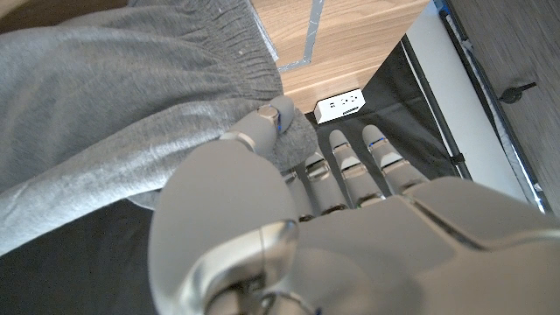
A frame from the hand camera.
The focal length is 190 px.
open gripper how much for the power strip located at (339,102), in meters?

0.065

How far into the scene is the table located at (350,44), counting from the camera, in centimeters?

38.0

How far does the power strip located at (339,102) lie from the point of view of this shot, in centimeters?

57.9

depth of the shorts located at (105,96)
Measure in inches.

5.2

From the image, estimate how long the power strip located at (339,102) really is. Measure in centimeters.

15.1

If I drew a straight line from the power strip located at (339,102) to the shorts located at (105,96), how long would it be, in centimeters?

55.1

